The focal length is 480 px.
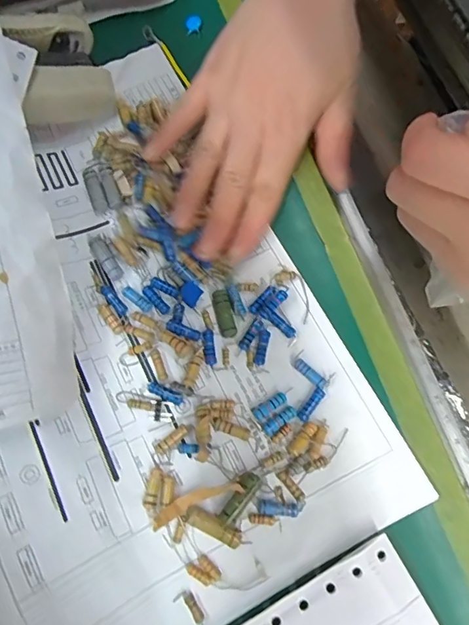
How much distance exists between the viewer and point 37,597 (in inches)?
6.77

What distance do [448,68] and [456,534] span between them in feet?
1.087

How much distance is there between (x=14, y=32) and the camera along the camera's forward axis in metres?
0.244

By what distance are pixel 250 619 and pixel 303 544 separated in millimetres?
36

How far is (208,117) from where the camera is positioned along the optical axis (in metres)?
0.253

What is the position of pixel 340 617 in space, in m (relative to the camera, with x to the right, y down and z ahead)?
(0.043, 0.122, 0.191)

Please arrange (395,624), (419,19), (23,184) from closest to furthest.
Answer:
(395,624)
(23,184)
(419,19)

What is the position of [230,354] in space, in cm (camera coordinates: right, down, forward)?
(-0.2, 2.0, 23.3)

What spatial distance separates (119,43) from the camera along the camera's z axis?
11.50 inches

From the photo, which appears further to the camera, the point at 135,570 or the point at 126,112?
the point at 126,112

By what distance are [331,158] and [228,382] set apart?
0.127 m

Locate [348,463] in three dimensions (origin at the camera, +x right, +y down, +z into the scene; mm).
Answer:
(52, 69, 217)

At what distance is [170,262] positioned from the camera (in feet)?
0.805

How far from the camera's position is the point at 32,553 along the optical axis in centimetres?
17.9

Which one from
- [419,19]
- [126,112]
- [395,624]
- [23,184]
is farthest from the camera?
[419,19]

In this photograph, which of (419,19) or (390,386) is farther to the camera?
(419,19)

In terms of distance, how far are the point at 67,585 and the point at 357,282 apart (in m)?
0.183

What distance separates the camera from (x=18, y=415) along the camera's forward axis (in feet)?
0.619

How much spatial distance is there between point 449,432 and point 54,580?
183 mm

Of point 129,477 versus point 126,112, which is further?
point 126,112

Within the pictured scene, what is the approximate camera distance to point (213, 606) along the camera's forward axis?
0.651 feet

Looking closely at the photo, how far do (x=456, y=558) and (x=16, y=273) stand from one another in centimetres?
22.2

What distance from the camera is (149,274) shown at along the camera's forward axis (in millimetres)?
245
